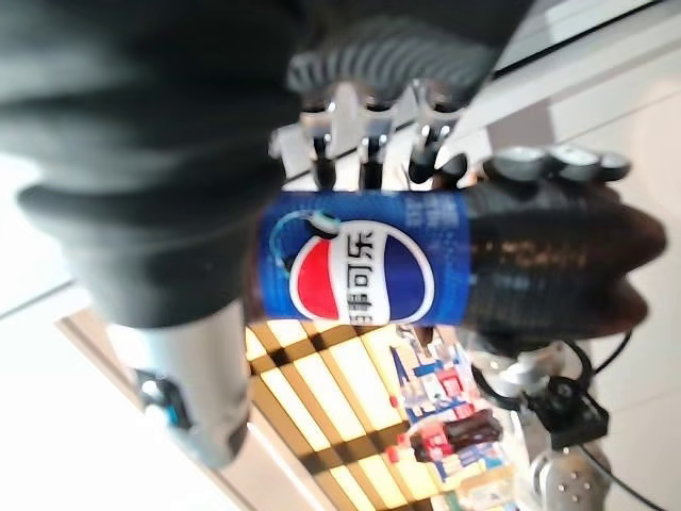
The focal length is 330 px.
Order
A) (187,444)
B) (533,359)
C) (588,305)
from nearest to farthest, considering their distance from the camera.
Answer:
(187,444), (588,305), (533,359)

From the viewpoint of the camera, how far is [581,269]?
0.119 metres

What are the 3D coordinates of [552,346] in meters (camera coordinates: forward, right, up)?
(0.280, 0.188, -0.062)

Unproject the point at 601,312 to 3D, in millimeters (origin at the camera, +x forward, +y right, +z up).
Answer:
(125, 103, -15)

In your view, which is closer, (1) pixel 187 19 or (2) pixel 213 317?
(1) pixel 187 19

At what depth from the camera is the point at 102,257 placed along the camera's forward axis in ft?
0.197

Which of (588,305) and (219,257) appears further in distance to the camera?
(588,305)

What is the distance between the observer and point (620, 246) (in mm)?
115

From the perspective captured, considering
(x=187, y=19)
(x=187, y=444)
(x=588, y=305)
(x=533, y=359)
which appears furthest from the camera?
(x=533, y=359)

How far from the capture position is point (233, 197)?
6.1 cm

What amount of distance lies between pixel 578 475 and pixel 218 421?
0.372m

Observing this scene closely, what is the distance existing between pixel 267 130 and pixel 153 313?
43mm

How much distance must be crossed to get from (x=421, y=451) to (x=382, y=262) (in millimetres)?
708

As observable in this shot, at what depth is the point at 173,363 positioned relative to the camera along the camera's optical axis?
0.253 ft

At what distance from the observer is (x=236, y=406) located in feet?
0.307

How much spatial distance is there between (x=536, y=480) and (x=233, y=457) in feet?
1.131

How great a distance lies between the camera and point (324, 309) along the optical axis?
138mm

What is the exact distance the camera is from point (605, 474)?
300 millimetres

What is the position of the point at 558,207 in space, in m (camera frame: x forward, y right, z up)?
(0.122, 0.084, 0.023)

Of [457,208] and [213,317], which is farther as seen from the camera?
[457,208]

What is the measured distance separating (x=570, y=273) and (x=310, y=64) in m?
0.112

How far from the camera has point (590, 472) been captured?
30.9 centimetres
